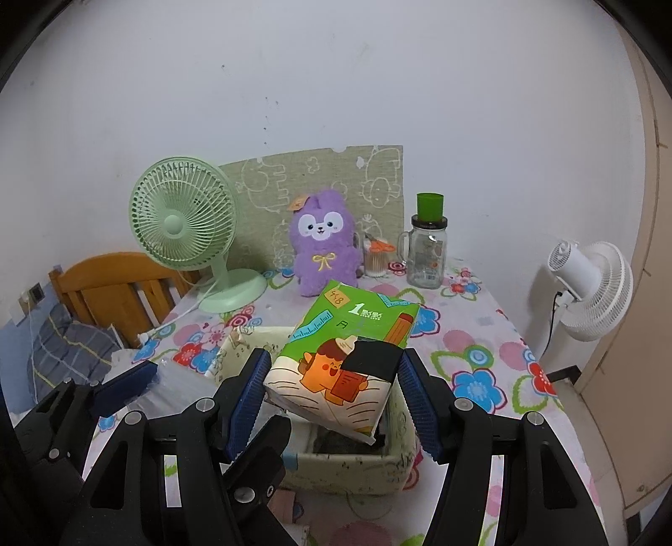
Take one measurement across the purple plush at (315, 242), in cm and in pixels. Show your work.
True span ≈ 12.3 cm
Edge pixels: (294, 248), (353, 234)
Apparent span = √((353 - 294)² + (248 - 234)²) = 61 px
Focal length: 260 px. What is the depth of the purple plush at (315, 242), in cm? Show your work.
Depth = focal length × true span / apparent span = 260 × 12.3 / 61 = 52.4 cm
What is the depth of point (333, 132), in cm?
48.6
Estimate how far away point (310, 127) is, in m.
0.481
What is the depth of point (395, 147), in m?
0.495
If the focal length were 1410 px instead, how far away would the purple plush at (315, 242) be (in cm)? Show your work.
Depth = focal length × true span / apparent span = 1410 × 12.3 / 61 = 284.3 cm
